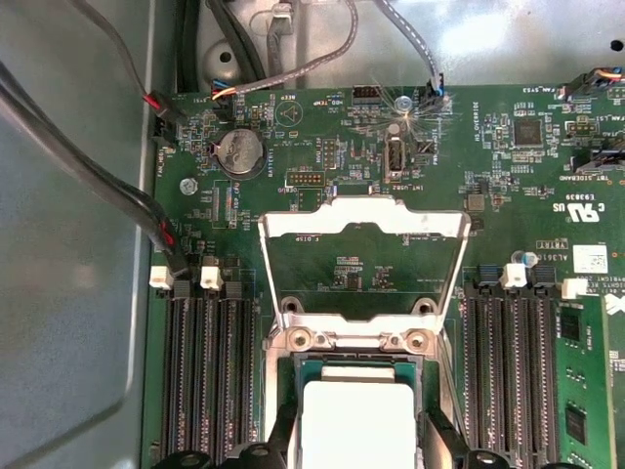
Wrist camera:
<question>distance camera the surface at [478, 255]
In metres, please. Number only.</question>
<answer>0.158</answer>
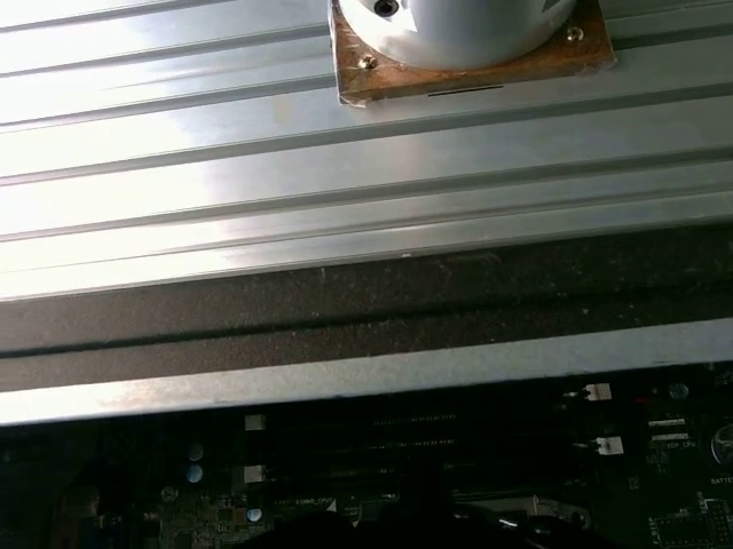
<question>distance camera the surface at [385, 232]
In metres, please. Number only.</question>
<answer>0.251</answer>
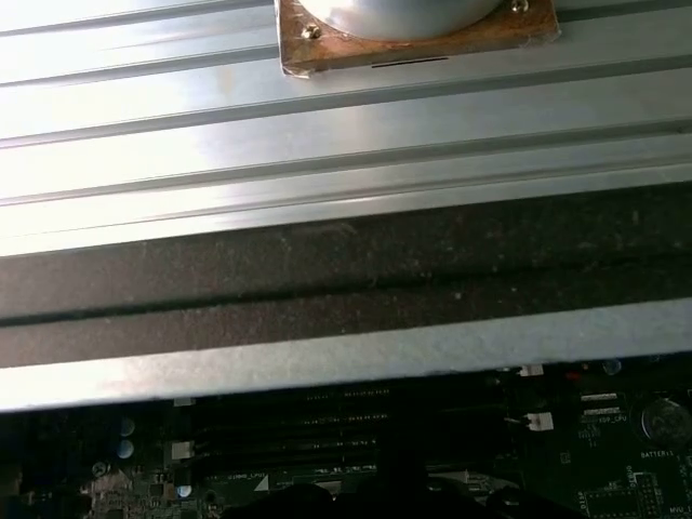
<question>distance camera the surface at [361, 146]
In metres, please. Number only.</question>
<answer>0.234</answer>
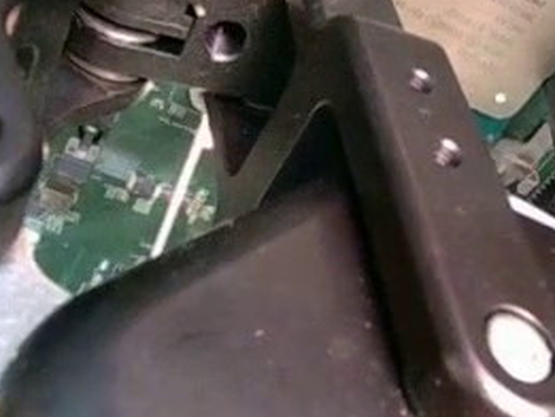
<question>distance camera the surface at [424, 211]
In metres, please. Number only.</question>
<answer>0.076</answer>
